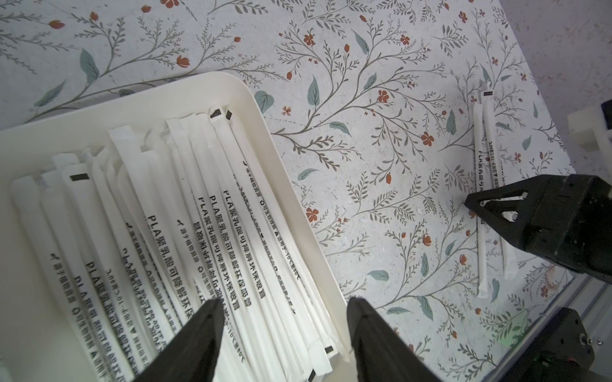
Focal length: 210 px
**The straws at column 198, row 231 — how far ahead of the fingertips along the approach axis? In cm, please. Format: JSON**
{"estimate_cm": 7.9}

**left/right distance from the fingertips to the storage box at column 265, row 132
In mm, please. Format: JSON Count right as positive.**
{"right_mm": -23}

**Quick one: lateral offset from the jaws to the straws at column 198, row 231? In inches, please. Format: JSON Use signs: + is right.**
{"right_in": -3.0}

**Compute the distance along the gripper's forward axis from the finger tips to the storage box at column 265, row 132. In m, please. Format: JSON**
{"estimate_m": 0.111}

